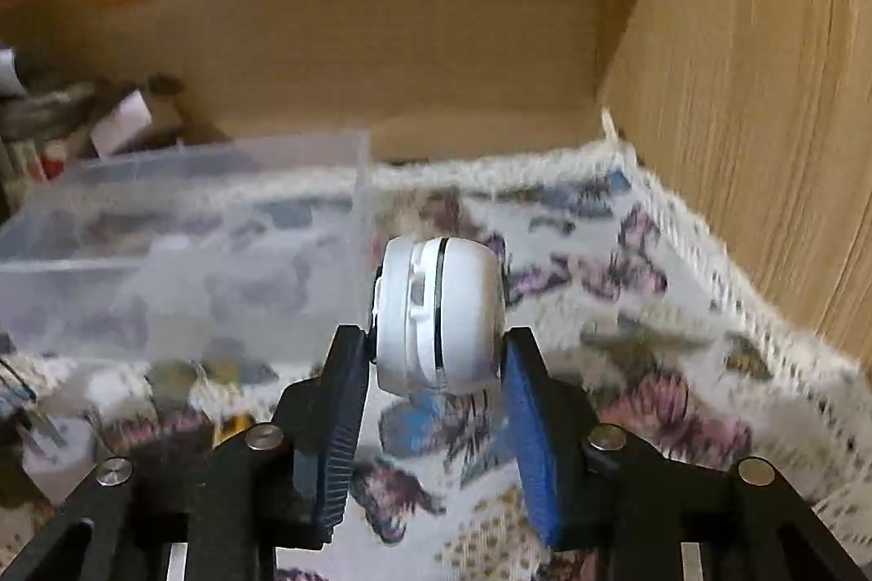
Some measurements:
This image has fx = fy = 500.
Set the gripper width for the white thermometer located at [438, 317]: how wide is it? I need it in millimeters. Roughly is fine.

32 millimeters or so.

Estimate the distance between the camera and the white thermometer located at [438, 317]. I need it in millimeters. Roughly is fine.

I'd estimate 117 millimeters.

